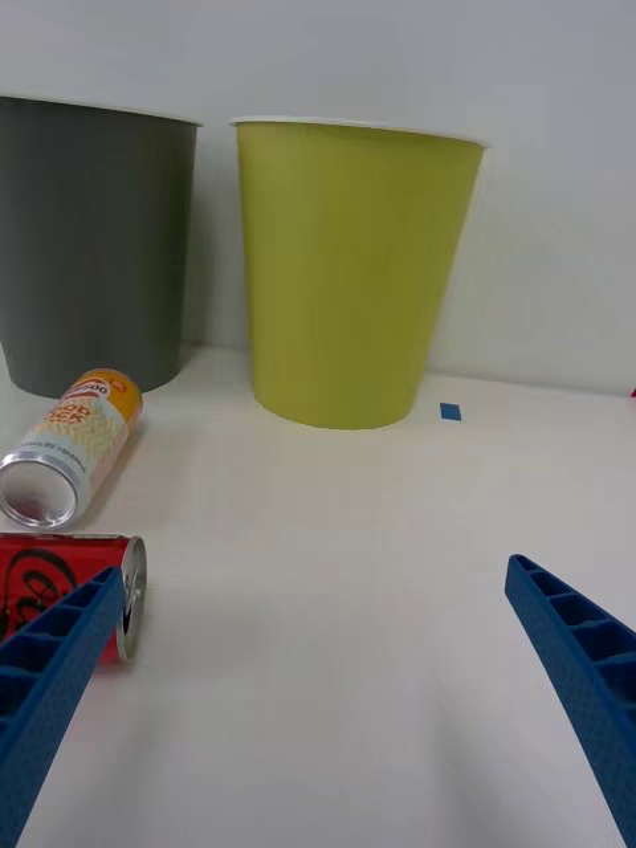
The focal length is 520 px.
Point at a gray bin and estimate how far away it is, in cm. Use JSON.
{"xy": [93, 233], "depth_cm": 39.0}
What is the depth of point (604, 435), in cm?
48.9
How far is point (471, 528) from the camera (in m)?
0.340
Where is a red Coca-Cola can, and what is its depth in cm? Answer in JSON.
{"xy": [32, 575], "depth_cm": 20.4}
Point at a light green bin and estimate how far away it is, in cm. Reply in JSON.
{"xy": [350, 260], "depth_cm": 37.5}
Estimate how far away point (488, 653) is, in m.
0.250
